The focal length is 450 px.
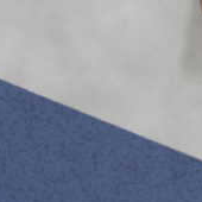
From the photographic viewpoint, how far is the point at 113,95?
0.38 m

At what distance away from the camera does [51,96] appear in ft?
1.26

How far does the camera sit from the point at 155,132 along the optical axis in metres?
0.39

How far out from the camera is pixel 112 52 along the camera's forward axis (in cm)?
36.0
